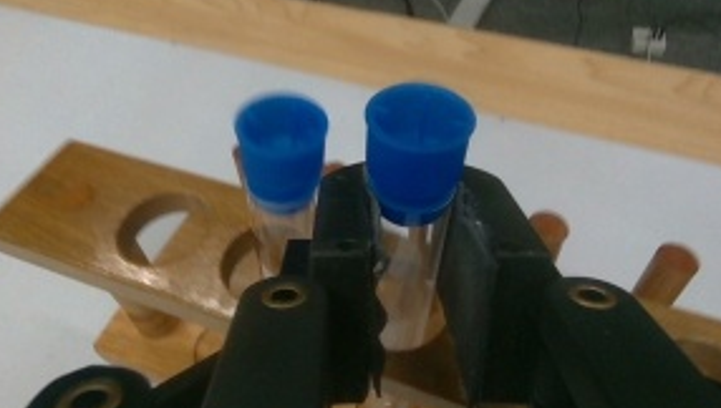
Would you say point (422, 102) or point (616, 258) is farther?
point (616, 258)

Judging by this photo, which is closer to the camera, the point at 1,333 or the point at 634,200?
the point at 1,333

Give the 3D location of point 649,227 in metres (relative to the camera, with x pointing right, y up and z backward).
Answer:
(0.120, -0.010, -0.230)

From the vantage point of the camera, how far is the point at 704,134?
287mm

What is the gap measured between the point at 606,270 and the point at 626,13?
1.422m

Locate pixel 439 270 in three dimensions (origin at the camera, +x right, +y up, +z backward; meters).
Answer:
(0.013, -0.011, -0.091)

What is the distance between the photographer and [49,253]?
0.130 metres

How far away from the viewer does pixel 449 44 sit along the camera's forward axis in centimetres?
34.8

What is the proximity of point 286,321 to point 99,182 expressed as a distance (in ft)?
0.327

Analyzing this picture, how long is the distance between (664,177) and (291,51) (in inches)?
8.93

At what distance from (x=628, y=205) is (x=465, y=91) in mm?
117

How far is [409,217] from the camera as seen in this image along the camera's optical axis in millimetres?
78

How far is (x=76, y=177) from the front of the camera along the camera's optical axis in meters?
0.145

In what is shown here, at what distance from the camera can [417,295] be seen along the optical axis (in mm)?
89

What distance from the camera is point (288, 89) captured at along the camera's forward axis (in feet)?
0.971

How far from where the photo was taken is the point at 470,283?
0.266 ft

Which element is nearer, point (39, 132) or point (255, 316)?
point (255, 316)
